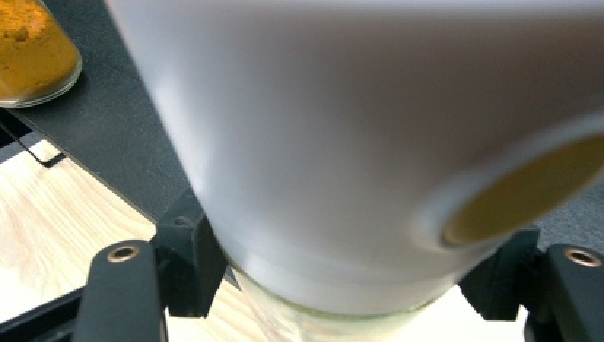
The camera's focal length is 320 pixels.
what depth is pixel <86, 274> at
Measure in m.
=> 0.366 metres from the camera.
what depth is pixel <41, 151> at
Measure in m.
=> 0.482 metres from the camera.
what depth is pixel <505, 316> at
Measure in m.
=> 0.074 metres from the camera.
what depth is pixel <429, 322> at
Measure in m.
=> 0.345 metres from the camera.
